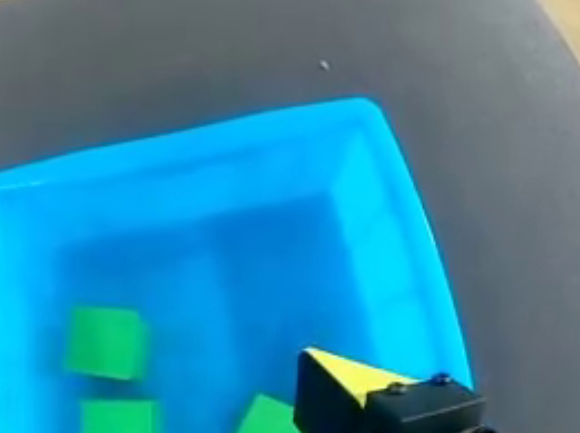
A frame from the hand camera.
- Give an estimate of the distance between pixel (x=381, y=380) and pixel (x=396, y=238). In inches, please. A rough figure will do.
- 4 inches
- Of pixel (x=465, y=47) and pixel (x=123, y=331), which is a longer way from the camera?
- pixel (x=465, y=47)
- What is the depth value of pixel (x=3, y=396)? In inches, please. A rough figure will do.
- 6 inches
- How far from the camera would you say pixel (x=118, y=123) is? In inches, please. A rough figure will do.
- 10 inches
